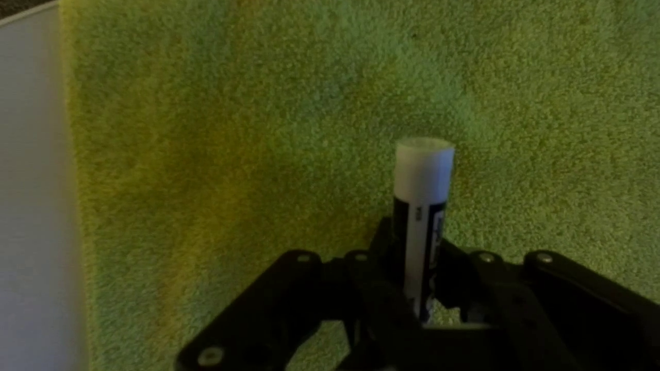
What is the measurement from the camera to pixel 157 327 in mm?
176

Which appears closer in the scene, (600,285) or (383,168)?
(600,285)

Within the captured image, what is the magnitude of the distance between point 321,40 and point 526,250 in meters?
0.132

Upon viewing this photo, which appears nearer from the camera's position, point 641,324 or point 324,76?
point 641,324

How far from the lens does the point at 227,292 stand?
173 mm

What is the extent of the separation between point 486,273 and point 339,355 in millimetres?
97

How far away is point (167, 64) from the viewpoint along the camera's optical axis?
14.9cm

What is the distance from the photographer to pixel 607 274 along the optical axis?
0.182 m

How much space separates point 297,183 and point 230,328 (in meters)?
0.079

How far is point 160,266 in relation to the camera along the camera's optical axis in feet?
0.554

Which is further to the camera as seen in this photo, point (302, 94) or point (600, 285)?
point (302, 94)

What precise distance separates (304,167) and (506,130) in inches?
3.43

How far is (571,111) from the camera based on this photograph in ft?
0.530

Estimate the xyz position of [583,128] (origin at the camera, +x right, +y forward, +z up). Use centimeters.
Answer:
(10.9, 16.4, 2.5)

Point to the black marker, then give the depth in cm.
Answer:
(422,216), 13.5 cm

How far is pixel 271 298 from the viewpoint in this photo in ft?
0.341

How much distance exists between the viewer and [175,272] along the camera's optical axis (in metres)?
0.169

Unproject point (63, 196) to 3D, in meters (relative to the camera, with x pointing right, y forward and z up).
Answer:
(-0.114, 0.161, -0.004)
